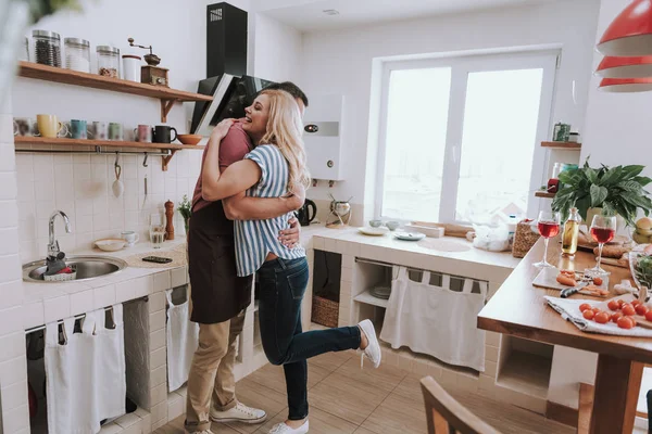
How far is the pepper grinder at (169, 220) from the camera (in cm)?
269.1
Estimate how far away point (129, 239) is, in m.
2.44
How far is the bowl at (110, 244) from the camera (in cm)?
232.8
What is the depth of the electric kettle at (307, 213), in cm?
343.0
